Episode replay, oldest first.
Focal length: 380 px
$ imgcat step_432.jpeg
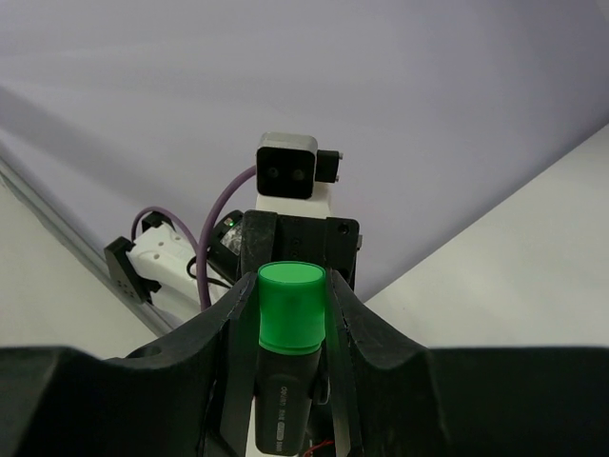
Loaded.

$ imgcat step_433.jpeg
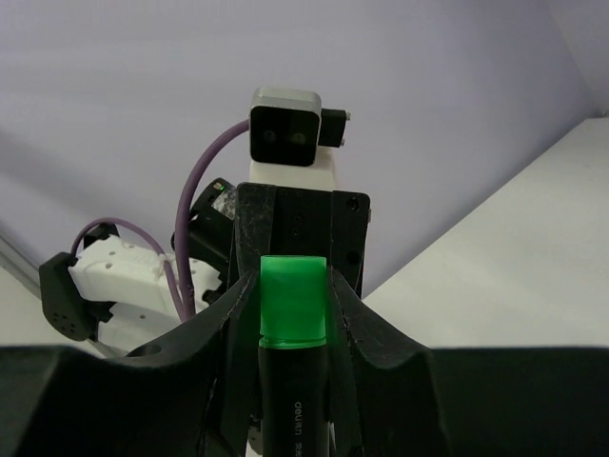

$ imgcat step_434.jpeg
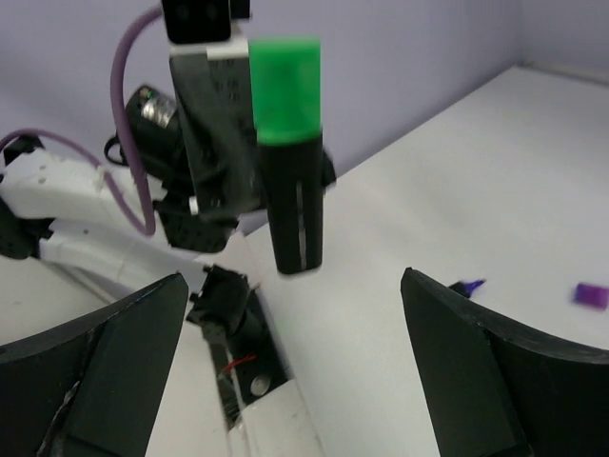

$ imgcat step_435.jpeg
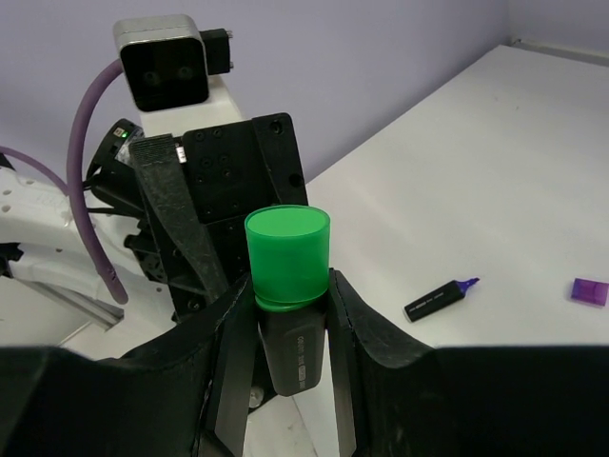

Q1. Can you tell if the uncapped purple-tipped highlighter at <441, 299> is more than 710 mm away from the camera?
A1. no

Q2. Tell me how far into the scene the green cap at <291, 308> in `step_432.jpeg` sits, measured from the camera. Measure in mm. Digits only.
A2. 128

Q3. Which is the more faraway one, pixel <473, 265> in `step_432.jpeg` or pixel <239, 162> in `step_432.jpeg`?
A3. pixel <239, 162> in `step_432.jpeg`

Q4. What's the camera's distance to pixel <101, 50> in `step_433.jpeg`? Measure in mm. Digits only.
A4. 601

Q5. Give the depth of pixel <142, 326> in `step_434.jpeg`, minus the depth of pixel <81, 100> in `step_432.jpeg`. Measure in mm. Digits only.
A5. -571

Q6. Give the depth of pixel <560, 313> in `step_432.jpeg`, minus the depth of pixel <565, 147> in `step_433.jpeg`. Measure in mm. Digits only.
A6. -243

